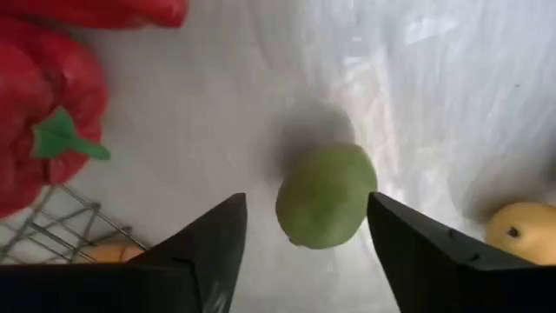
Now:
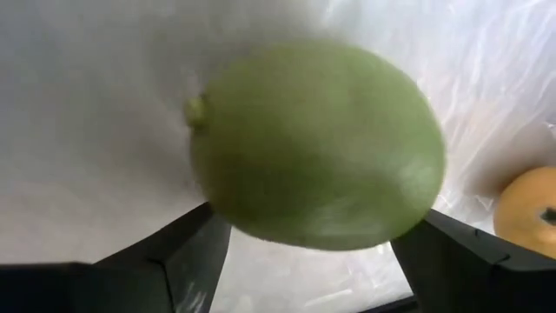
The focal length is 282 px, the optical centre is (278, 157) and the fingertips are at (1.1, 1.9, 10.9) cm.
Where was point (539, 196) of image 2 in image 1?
[510, 218]
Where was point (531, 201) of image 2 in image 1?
[504, 223]
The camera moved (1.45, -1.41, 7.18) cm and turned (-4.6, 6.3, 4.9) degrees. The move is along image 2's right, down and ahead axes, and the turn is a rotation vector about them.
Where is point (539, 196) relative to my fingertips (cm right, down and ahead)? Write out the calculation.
In image 1: (510, 218)
Lens distortion: small
Without the rotation = (510, 218) rotated by (4.6, -6.3, -4.9) degrees = (463, 174)
Disparity in x = 463 - 539 = -76 px
Pixels from centre = 463 - 278 = 185 px
Depth = (focal length * move right - pixels from centre * move ahead) / disparity = (282 * 1.45 - 185 * 7.18) / (-76) = (408.9 - 1328.3) / (-76) = -919.4 / (-76) = 12.1 cm
Right of the camera = (x - centre x) * depth / focal length = (539 - 278) * 12.1 / 282 = 11.2 cm
Down from the camera = (y - centre y) * depth / focal length = (196 - 157) * 12.1 / 282 = 1.7 cm
Offset = (right, down, depth) - fingertips = (11.2, 1.7, 12.1) - (1.1, 1.9, 10.9) = (10.1, -0.2, 1.2) cm
Between the fingers? no
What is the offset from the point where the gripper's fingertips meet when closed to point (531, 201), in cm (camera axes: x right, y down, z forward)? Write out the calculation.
In image 1: (504, 223)
Lens distortion: small
Without the rotation = (504, 223) rotated by (4.6, -6.3, -4.9) degrees = (458, 179)
Disparity in x = 458 - 531 = -73 px
Pixels from centre = 458 - 278 = 180 px
Depth = (focal length * move right - pixels from centre * move ahead) / disparity = (282 * 1.45 - 180 * 7.18) / (-73) = (408.9 - 1292.4) / (-73) = -883.5 / (-73) = 12.1 cm
Right of the camera = (x - centre x) * depth / focal length = (531 - 278) * 12.1 / 282 = 10.9 cm
Down from the camera = (y - centre y) * depth / focal length = (201 - 157) * 12.1 / 282 = 1.9 cm
Offset = (right, down, depth) - fingertips = (10.9, 1.9, 12.1) - (1.1, 1.9, 10.9) = (9.8, 0.0, 1.2) cm
Between the fingers? no
